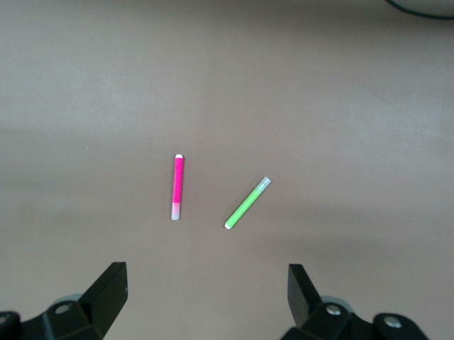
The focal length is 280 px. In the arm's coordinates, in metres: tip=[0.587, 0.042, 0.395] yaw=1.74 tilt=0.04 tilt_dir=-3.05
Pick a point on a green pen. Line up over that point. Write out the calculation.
Green pen: at (259, 189)
Spot straight below the gripper: (221, 185)
Error right in the picture ≈ 0.077 m
Error up in the picture ≈ -0.009 m
Picture right, in the arm's axes = (cos(yaw), sin(yaw)) = (cos(1.74), sin(1.74)) = (-0.168, 0.986)
Picture up, in the arm's axes = (-sin(yaw), cos(yaw)) = (-0.986, -0.168)
Move = error right × picture right + error up × picture up = 0.077 × (-0.168, 0.986) + (-0.009) × (-0.986, -0.168) = (-0.004, 0.077) m
Target = tip + move = (0.587, 0.042) + (-0.004, 0.077) = (0.583, 0.119) m
Distance to move = √((-0.004)² + 0.077²) = 0.077 m
Lined up to begin with (within 0.02 m)? 0.077 ≥ 0.02, so no
